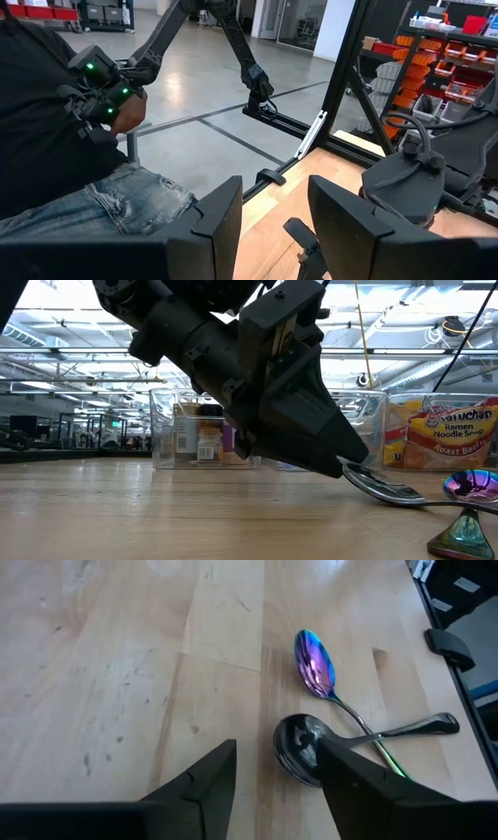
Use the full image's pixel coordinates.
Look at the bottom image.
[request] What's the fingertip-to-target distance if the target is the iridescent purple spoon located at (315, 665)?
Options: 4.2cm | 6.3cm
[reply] 6.3cm
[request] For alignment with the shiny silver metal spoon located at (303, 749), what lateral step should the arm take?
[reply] right: 1.4cm
